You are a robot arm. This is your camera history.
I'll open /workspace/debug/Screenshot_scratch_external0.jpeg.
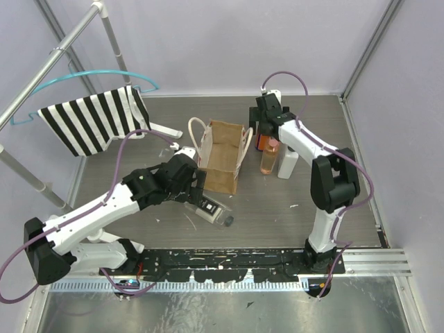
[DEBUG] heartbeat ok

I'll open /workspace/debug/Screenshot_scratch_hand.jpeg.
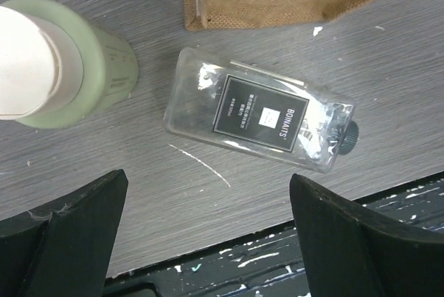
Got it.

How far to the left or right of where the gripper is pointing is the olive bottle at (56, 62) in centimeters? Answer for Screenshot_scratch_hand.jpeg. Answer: left: 6.6 cm
